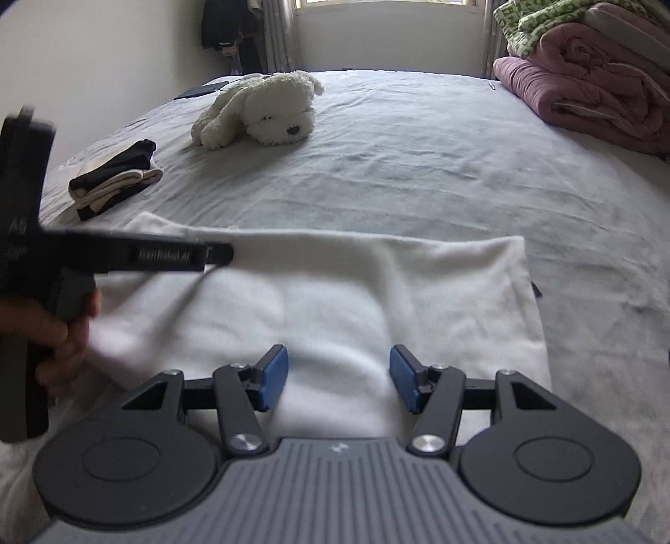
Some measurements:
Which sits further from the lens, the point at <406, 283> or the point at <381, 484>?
The point at <406, 283>, I'd say.
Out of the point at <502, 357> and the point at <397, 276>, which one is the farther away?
It would be the point at <397, 276>.
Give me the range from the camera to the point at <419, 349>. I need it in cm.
About 15.8 centimeters.
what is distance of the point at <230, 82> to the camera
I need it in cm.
Its depth is about 126.5 centimeters.
